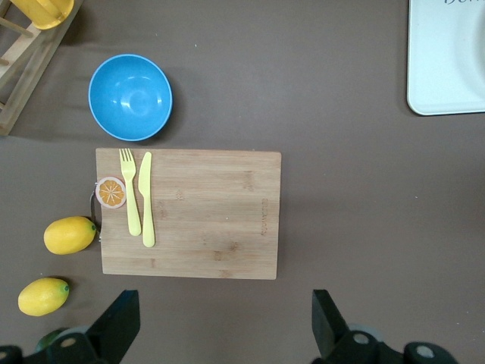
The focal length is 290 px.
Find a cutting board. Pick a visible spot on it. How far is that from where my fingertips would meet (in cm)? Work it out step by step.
Where the fingertips would meet: pixel (226, 296), depth ≈ 16.4 cm
Cutting board: pixel (204, 212), depth ≈ 53.1 cm
Forward = object depth - fingertip depth = 53.1 - 16.4 = 36.7 cm
Right of the fingertips ≈ -6.2 cm
Down from the fingertips ≈ -1.3 cm
Distance = √(forward² + right² + down²) = √(36.7² + (-6.2)² + (-1.3)²) = 37.2 cm
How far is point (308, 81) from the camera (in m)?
0.51
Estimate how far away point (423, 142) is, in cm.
51.7
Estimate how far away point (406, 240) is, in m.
0.54
